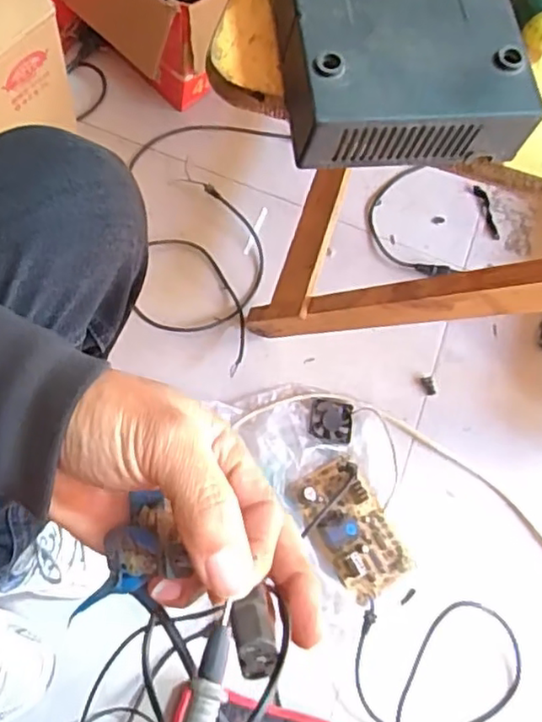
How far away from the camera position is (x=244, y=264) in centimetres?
86.3

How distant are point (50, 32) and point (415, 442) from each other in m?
0.642

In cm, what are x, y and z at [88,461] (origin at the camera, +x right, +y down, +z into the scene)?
(-7.4, 3.8, 24.8)

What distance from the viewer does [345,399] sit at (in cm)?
81.6

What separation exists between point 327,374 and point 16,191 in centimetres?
57.9

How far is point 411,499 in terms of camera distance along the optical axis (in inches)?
31.87

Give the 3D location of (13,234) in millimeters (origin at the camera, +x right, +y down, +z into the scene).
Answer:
(-136, -68, 309)

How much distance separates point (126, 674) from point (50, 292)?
50.1 cm

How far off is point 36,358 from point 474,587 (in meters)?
0.678

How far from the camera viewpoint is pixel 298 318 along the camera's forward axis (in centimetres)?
73.1

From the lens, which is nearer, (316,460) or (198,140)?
(316,460)

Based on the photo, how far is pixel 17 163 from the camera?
0.315 metres

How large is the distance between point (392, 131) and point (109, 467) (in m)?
0.178

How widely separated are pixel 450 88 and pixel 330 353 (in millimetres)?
594

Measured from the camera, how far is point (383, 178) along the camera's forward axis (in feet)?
3.070

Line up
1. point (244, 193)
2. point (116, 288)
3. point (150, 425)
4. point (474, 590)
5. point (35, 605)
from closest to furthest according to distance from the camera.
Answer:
point (150, 425) → point (116, 288) → point (35, 605) → point (474, 590) → point (244, 193)

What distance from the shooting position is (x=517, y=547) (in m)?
0.823

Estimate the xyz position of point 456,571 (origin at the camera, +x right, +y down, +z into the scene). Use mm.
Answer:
(204, 235, 802)

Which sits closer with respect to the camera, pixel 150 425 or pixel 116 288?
pixel 150 425

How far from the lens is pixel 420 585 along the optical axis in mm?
785

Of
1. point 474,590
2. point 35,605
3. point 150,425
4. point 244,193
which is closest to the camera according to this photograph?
point 150,425

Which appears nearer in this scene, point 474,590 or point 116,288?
point 116,288

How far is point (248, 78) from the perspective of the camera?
29.0 cm
